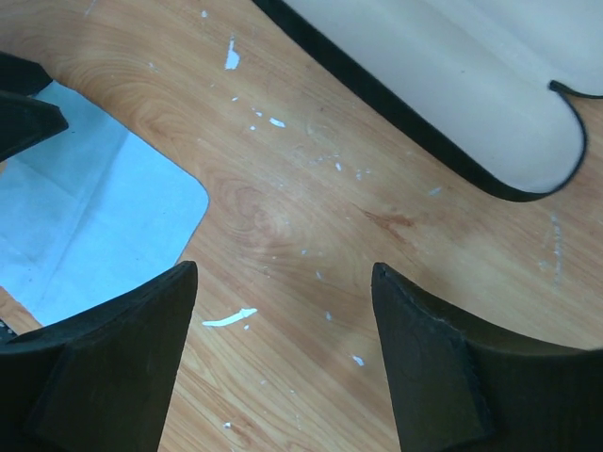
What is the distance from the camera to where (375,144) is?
172 mm

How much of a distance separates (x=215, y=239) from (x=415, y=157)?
0.11 meters

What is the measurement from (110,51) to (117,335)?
7.33 inches

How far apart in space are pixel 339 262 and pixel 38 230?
193 mm

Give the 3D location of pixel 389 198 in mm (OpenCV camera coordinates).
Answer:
(43, -12, 172)

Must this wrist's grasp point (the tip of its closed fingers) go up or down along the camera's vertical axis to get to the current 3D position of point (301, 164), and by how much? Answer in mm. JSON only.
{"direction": "up", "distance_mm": 49}

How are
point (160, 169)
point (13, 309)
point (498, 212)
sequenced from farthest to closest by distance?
point (13, 309)
point (160, 169)
point (498, 212)

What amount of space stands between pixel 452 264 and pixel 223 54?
6.06 inches

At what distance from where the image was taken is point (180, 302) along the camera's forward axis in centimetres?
12.8

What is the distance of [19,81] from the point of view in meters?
0.21

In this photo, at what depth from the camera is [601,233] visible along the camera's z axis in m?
0.15

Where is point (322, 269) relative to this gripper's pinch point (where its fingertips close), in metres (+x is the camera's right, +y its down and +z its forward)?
(0.018, 0.004, 0.035)

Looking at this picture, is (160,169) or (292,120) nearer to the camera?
(292,120)

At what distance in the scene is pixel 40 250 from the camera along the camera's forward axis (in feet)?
0.76

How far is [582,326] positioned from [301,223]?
131 mm

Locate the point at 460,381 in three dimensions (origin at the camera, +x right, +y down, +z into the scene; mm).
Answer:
(31, 30, 69)

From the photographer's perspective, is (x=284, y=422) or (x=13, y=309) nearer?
(x=284, y=422)

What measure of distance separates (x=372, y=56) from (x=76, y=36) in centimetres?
17.2

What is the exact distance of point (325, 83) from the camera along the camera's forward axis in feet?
0.58

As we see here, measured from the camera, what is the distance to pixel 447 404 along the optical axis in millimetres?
75

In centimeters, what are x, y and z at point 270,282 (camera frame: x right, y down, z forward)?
(-1.5, 3.1, 19.2)

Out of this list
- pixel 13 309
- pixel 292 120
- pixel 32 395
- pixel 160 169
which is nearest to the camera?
pixel 32 395

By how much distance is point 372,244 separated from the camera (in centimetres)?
17.6

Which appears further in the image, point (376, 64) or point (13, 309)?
point (13, 309)

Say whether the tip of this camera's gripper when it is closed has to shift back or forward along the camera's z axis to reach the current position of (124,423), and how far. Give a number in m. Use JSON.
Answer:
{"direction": "back", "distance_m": 0.061}

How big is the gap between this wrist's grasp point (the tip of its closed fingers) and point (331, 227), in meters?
0.04

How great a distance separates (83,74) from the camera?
0.21 metres
